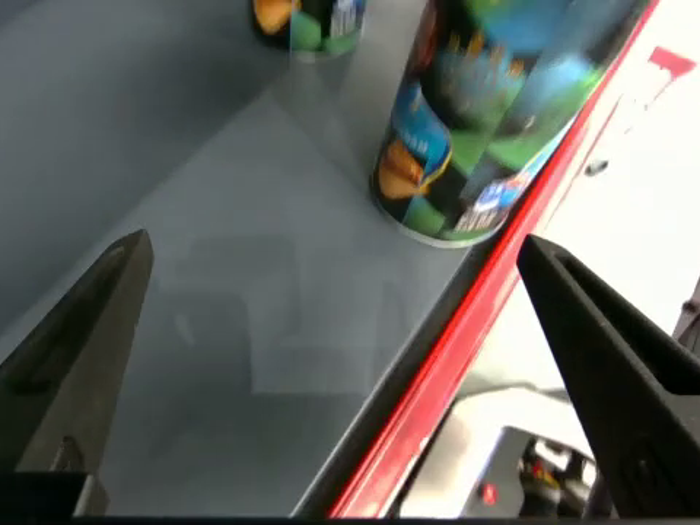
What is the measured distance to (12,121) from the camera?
0.768ft

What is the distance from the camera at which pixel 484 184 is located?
18.6 centimetres

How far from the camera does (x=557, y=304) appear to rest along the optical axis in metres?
0.114

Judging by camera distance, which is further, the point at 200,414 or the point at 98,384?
the point at 200,414

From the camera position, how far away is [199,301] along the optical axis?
0.658 feet

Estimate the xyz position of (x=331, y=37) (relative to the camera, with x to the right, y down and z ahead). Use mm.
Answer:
(-11, -123, 261)

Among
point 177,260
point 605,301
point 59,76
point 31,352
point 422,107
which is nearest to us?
point 31,352

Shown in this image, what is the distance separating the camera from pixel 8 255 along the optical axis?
0.201 metres

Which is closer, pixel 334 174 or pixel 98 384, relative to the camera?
pixel 98 384

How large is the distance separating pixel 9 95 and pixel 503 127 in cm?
25.5

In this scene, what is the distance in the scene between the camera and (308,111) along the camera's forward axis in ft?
0.835

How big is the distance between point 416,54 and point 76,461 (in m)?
0.150

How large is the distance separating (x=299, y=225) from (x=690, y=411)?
0.549ft

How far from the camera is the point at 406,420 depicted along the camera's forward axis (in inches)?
7.50

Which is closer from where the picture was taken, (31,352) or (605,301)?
(31,352)

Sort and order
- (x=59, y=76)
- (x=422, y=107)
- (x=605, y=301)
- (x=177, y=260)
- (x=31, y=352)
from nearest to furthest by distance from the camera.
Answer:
(x=31, y=352) < (x=605, y=301) < (x=422, y=107) < (x=177, y=260) < (x=59, y=76)

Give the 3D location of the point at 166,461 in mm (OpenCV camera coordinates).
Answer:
(-69, 75, 170)

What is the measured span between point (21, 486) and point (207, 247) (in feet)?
0.530

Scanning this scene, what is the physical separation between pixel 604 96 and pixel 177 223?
0.245 m

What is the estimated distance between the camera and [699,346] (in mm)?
390

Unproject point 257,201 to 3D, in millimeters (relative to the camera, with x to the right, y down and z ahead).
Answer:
(-45, -29, 226)

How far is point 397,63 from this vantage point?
10.85 inches

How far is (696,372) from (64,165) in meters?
0.255
